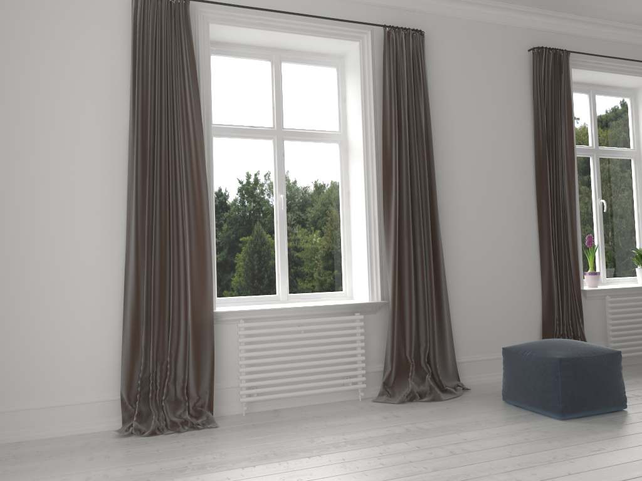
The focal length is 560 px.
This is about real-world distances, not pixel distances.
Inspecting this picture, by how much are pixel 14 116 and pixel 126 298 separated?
1.25 m

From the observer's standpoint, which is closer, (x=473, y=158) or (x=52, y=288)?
(x=52, y=288)

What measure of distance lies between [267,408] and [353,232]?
1.46 meters

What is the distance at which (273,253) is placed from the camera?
416cm

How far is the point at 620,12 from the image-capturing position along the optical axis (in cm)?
475

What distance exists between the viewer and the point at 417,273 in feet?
13.2

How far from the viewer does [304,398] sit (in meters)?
3.79

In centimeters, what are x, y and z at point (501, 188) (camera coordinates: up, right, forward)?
(42, 146, 449)

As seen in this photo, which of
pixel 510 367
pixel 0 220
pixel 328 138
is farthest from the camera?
pixel 328 138

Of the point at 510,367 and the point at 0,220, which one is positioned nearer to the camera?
the point at 0,220

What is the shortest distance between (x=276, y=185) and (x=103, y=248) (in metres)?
1.34

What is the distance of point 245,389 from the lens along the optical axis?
3578 millimetres

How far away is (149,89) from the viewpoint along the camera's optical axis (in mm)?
3448

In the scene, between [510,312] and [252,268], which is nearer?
[252,268]

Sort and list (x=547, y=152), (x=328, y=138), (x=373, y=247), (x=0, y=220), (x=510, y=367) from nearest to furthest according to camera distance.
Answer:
(x=0, y=220) → (x=510, y=367) → (x=373, y=247) → (x=328, y=138) → (x=547, y=152)

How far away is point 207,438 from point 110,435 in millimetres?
608

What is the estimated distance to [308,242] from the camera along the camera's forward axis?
14.0 feet

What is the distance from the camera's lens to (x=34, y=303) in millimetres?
3259

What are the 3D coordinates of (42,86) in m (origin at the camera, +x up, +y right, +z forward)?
(0.92, -1.67, 3.34)

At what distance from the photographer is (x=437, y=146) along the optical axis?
14.1ft

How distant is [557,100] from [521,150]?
525 millimetres

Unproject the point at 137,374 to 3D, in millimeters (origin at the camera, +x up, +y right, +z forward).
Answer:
(-811, -1105, 3351)

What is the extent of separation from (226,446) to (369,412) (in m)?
1.01
